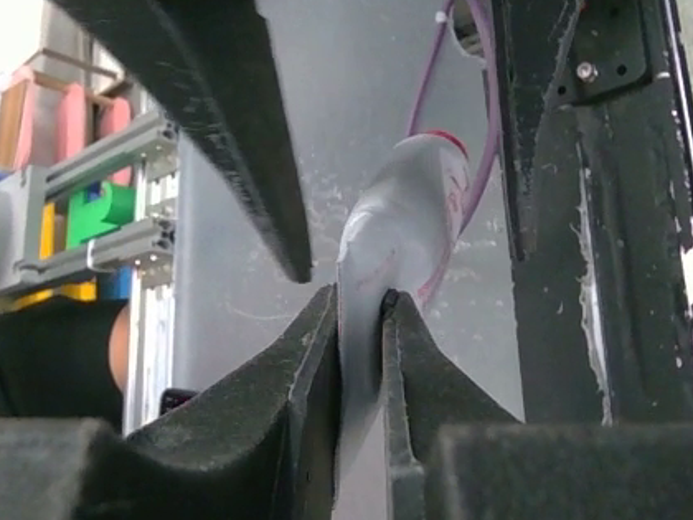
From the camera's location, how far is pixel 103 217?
0.86 meters

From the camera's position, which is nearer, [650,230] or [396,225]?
[396,225]

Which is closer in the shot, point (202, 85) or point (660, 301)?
point (202, 85)

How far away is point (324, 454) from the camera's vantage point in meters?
0.11

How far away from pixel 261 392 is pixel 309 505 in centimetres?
1.8

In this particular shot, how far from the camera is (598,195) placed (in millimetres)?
424

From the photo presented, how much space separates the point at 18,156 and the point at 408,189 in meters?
2.32

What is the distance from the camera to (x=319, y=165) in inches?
23.66

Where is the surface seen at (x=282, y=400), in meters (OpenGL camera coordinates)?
(-0.008, -0.017, -0.089)

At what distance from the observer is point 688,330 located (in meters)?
0.38

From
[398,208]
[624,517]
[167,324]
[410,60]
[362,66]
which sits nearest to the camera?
[624,517]

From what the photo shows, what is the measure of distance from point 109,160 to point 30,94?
170.2 centimetres

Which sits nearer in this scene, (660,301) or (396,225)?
(396,225)

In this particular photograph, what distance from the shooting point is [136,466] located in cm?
4.2

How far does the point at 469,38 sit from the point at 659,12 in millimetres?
136

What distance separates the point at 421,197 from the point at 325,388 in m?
0.07

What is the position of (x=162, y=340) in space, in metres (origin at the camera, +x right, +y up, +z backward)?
(-0.182, -0.079, -0.729)

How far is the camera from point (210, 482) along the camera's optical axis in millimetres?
48

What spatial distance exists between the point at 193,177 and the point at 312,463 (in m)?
0.66

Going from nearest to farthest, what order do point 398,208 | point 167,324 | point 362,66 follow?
point 398,208 < point 362,66 < point 167,324

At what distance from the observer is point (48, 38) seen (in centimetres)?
245.5

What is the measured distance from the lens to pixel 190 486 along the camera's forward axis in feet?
0.15

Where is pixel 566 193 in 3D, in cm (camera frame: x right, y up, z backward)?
(13.7, 4.1, -43.7)
